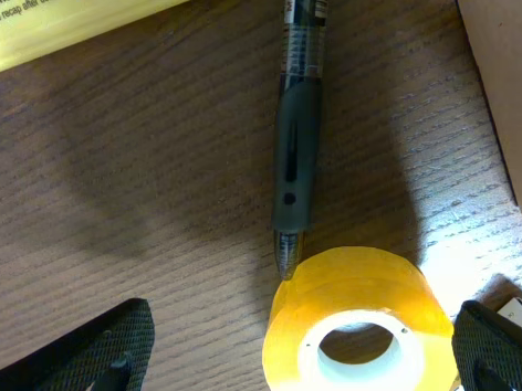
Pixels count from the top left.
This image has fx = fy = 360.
The dark grey pen @ column 299, row 120 - up or down from the gripper axis in the wrist image?
up
my fingertips and the yellow tape roll @ column 357, row 285: how far apart, in cm? Roughly is fine. Number only.
2
